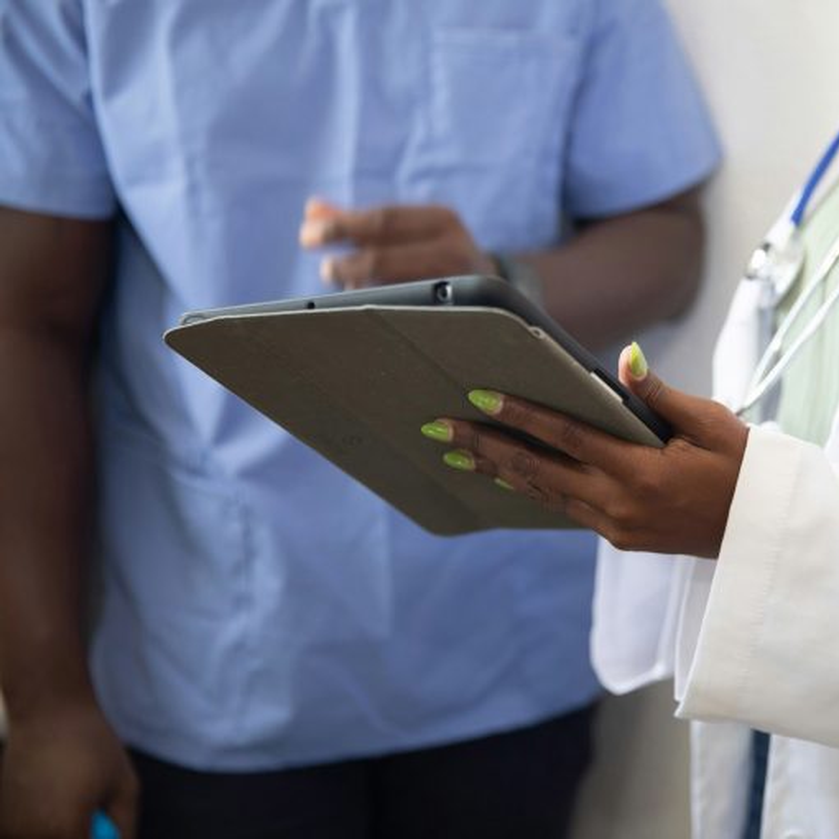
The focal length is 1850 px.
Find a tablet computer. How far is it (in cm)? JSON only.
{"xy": [412, 385], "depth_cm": 84.4}
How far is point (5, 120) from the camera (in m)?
1.125
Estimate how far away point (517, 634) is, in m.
1.258
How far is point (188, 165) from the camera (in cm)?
114.3
